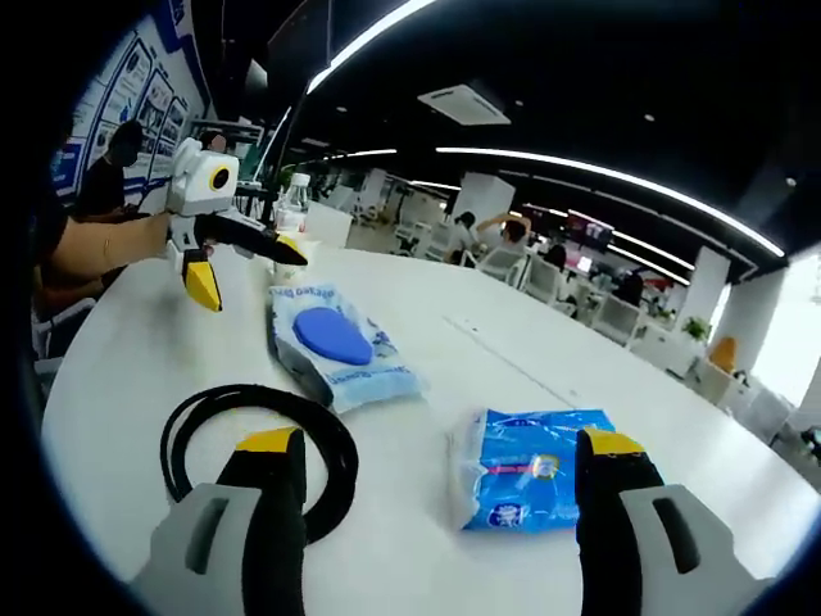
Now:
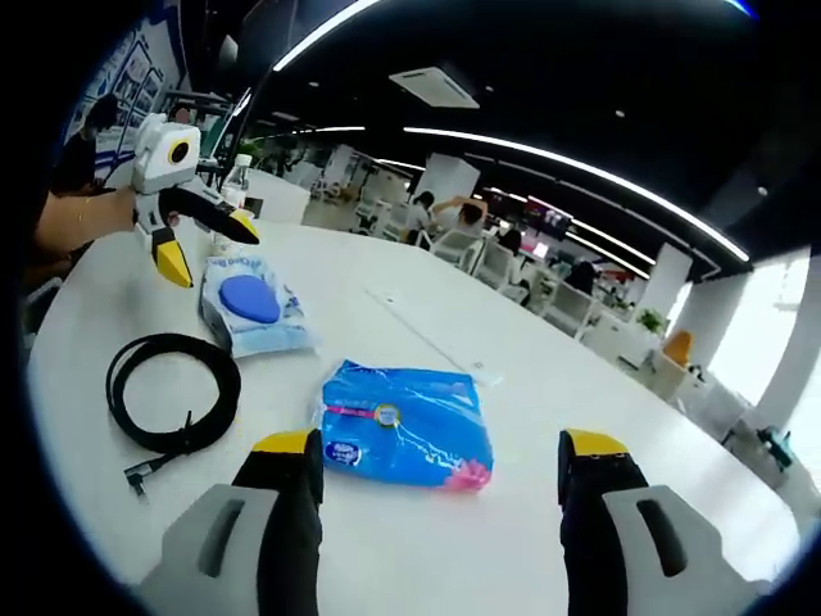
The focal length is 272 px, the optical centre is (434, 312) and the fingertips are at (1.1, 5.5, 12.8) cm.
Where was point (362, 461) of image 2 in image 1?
[524, 521]
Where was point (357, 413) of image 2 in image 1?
[516, 470]
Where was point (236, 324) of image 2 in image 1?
[329, 369]
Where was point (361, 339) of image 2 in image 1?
[463, 377]
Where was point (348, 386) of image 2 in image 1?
[506, 442]
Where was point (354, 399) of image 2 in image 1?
[512, 455]
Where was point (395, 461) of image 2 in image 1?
[554, 512]
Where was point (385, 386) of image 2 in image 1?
[546, 438]
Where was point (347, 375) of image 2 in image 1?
[503, 430]
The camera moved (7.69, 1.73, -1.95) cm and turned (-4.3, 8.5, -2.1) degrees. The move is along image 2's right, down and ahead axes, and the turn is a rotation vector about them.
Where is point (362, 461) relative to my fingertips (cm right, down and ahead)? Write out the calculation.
Match in image 1: (524, 521)
Lens distortion: too large to triangulate
Depth by eye ≈ 15.5 cm
Right of the camera ≈ -4.7 cm
Down from the camera ≈ 9.7 cm
Offset = (right, down, depth) - fingertips = (-4.7, 9.7, 15.5) - (1.1, 5.5, 12.8) = (-5.8, 4.2, 2.7) cm
Between the fingers? no
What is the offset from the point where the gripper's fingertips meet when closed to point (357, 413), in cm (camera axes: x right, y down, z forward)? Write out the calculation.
Match in image 1: (516, 470)
Lens distortion: too large to triangulate
Depth by eye ≈ 17.1 cm
Right of the camera ≈ -5.3 cm
Down from the camera ≈ 6.9 cm
Offset = (right, down, depth) - fingertips = (-5.3, 6.9, 17.1) - (1.1, 5.5, 12.8) = (-6.4, 1.4, 4.3) cm
Between the fingers? no
